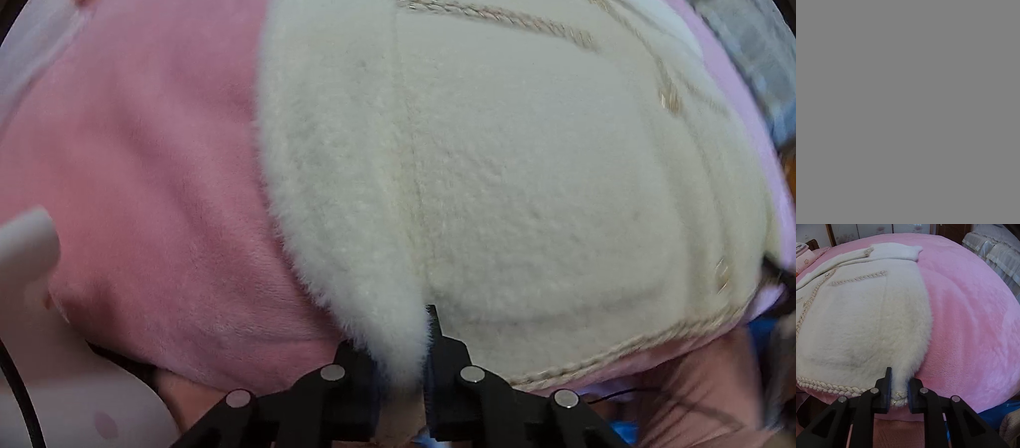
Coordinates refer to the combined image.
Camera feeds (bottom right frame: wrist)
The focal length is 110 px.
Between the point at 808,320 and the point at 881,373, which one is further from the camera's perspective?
the point at 808,320

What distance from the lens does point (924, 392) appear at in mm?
73

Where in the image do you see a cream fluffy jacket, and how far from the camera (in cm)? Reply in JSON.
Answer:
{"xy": [856, 313], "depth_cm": 12.6}

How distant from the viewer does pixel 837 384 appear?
3.51 inches

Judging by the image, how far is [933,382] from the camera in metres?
0.105

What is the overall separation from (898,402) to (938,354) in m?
0.069

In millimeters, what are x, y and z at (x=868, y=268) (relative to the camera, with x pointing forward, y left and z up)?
(197, 88, 161)

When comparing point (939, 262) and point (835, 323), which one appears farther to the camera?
point (939, 262)

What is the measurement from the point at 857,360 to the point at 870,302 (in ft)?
0.268

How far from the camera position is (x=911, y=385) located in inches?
3.32

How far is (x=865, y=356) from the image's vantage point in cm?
10.5

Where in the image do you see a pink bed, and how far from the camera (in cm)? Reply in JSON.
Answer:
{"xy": [975, 320], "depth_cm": 13.7}

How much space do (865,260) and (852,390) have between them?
326 mm

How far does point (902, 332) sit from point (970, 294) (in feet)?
0.534

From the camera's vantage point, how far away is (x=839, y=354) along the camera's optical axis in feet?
0.329

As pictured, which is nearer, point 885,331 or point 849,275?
point 885,331

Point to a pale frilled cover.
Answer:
(1001, 258)

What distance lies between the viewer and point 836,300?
141 millimetres

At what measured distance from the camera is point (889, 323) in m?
0.122

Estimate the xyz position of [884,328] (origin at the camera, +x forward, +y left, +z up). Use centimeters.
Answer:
(11.8, 2.7, 0.8)
